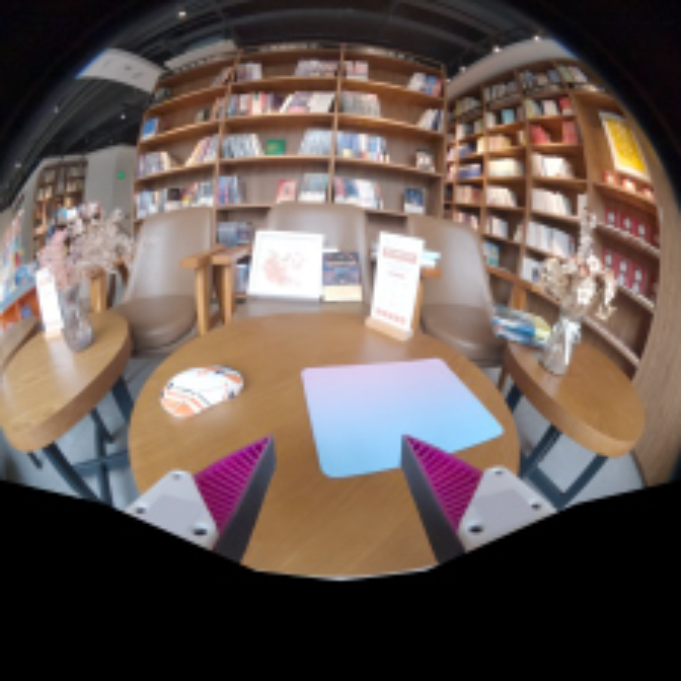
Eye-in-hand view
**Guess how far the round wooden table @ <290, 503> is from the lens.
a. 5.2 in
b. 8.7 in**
b. 8.7 in

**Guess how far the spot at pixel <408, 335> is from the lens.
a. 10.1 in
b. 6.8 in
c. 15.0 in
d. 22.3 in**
d. 22.3 in

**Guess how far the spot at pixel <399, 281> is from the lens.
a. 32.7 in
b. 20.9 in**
b. 20.9 in

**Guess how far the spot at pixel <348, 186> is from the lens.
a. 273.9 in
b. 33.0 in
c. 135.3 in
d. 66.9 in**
d. 66.9 in

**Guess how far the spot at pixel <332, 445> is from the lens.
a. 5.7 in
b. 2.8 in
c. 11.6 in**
c. 11.6 in

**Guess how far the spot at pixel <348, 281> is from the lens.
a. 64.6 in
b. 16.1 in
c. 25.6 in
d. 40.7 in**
d. 40.7 in

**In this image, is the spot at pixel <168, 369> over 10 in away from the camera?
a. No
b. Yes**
b. Yes

